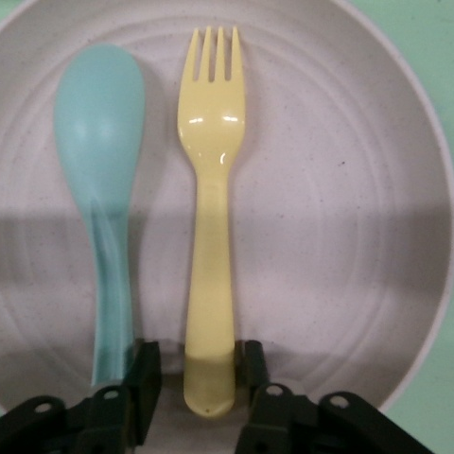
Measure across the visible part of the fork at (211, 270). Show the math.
Actual span ≈ 15.2 cm
Edge pixels: (211, 29), (211, 417)
Span in the image = 417 − 29 = 388 px
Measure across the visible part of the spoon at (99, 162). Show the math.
Actual span ≈ 13.0 cm
Edge pixels: (99, 44), (99, 382)
Span in the image = 382 − 44 = 338 px
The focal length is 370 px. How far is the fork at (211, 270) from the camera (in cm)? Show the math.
Depth = focal length × actual span / span in the image = 370 × 15.2 / 388 = 14.5 cm
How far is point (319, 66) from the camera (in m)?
0.14
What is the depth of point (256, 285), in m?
0.15
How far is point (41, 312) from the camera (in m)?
0.16
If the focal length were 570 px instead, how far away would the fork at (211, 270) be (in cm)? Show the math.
Depth = focal length × actual span / span in the image = 570 × 15.2 / 388 = 22.3 cm
